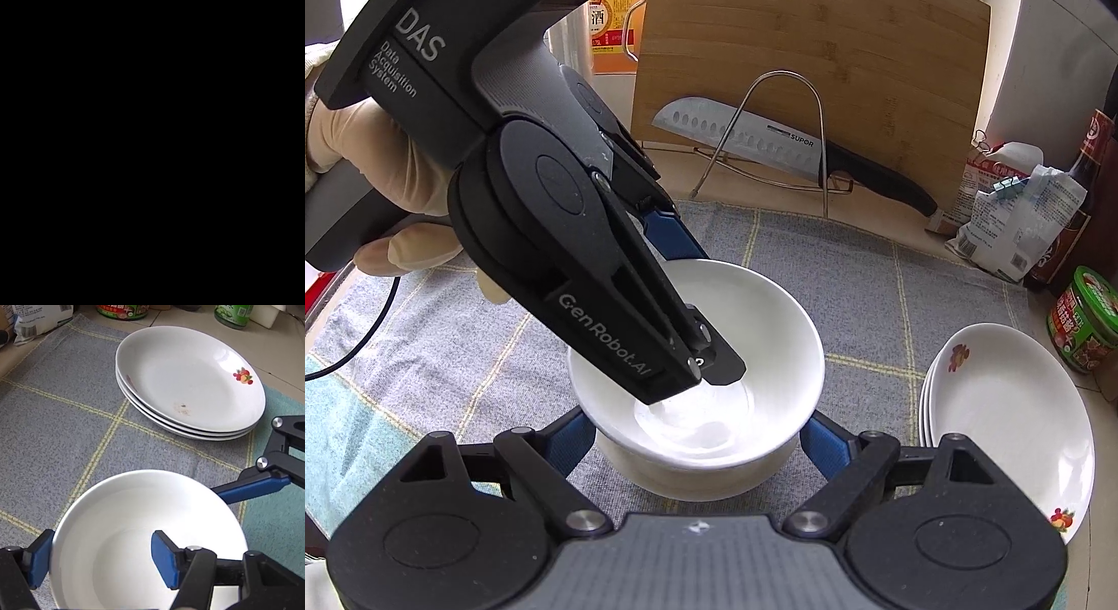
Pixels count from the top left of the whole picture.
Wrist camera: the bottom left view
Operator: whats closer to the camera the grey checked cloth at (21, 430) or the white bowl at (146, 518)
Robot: white bowl
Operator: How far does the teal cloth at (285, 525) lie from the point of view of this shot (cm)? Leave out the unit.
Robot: 26.9
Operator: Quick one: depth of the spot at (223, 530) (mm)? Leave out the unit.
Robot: 159
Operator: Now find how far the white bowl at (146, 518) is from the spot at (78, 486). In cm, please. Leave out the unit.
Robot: 9.9
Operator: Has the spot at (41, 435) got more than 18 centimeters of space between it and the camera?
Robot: Yes
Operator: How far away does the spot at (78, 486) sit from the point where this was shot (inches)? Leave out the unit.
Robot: 9.7
